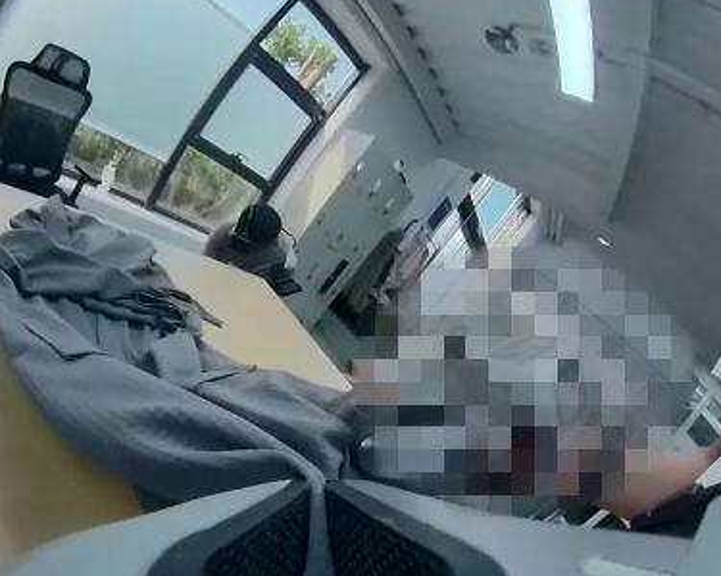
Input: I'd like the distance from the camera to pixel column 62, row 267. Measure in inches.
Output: Approximately 11.7 inches.
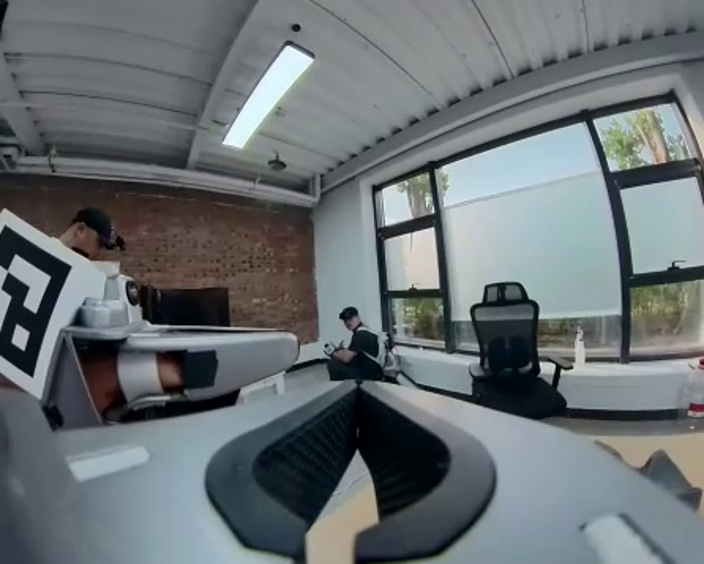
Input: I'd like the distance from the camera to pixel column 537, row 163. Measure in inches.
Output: Approximately 66.0 inches.
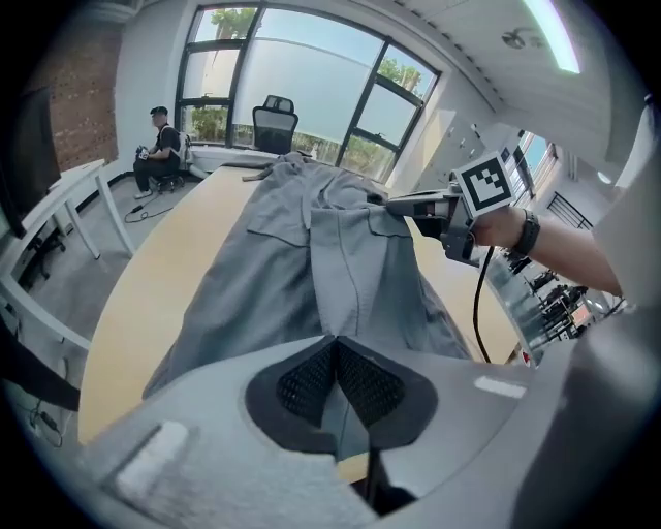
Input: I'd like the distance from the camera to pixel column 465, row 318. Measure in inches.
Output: Approximately 11.9 inches.
